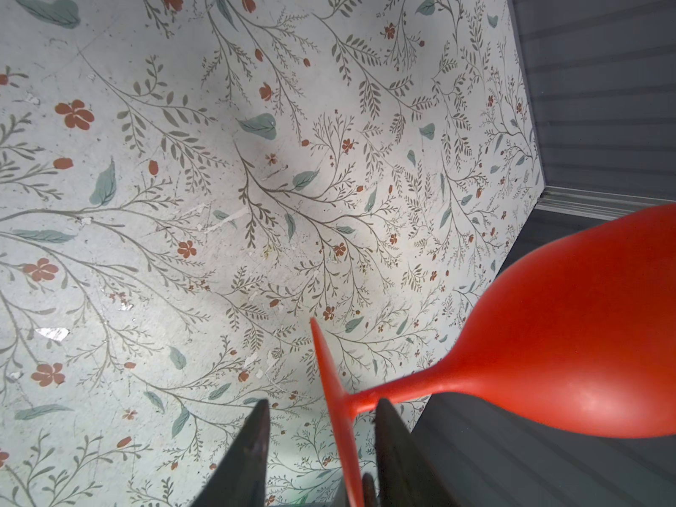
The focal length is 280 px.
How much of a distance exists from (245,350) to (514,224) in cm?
57.4

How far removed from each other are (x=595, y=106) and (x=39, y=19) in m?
0.69

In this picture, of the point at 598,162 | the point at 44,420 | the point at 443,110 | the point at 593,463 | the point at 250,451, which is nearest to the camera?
the point at 250,451

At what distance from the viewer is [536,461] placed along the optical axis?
0.52 metres

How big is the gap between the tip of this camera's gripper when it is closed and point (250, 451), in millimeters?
29

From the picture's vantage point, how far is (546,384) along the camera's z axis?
0.11 metres

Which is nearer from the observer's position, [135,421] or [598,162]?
[135,421]

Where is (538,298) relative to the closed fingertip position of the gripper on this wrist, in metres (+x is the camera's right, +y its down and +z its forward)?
(0.083, -0.035, 0.020)

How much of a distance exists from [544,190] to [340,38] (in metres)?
0.66

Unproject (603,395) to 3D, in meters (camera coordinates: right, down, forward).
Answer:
(0.090, 0.045, 0.101)

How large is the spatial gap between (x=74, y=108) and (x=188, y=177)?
0.07 meters

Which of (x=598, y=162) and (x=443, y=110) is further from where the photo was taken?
(x=598, y=162)

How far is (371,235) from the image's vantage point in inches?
14.07

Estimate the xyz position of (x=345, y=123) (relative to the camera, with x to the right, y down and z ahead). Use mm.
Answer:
(7, -123, 290)

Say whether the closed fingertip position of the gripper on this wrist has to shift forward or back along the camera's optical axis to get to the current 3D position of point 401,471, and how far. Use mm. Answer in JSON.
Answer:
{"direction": "back", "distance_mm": 27}

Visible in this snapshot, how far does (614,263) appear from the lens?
0.347ft

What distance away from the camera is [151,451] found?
0.25 meters

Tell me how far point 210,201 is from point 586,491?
26.72 inches

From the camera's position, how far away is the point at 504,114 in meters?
0.47

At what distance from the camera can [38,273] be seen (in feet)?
0.57

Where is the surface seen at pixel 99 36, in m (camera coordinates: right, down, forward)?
(-0.144, -0.123, 0.164)

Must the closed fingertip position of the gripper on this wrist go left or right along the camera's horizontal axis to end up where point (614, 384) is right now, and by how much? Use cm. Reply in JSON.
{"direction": "right", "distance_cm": 9.7}

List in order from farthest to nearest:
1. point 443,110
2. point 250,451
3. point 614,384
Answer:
1. point 443,110
2. point 614,384
3. point 250,451

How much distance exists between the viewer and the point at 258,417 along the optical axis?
0.271 ft

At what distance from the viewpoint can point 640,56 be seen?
40.8cm

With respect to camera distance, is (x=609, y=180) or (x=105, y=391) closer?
(x=105, y=391)

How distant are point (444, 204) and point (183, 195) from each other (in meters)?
0.35
